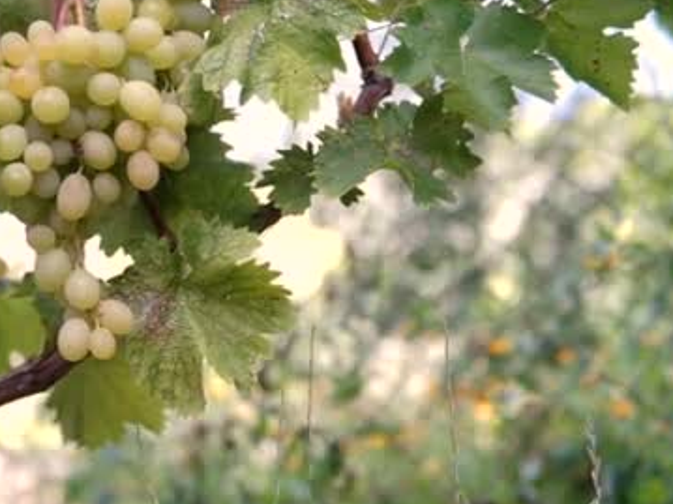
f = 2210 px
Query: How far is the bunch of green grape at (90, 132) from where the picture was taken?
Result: Roughly 111.1 cm.
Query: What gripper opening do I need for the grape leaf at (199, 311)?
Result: Roughly 9.5 cm.
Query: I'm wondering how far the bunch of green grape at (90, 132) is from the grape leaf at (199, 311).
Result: Roughly 10.7 cm.
